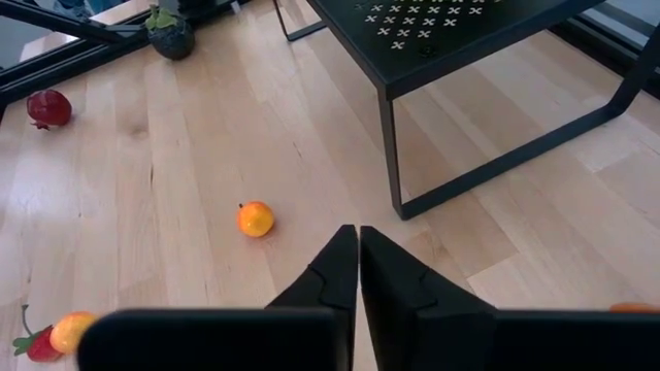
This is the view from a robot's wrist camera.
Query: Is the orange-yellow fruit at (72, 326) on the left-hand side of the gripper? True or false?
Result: true
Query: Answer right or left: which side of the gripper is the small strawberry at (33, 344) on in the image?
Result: left
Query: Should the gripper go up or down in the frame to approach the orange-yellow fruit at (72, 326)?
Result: down
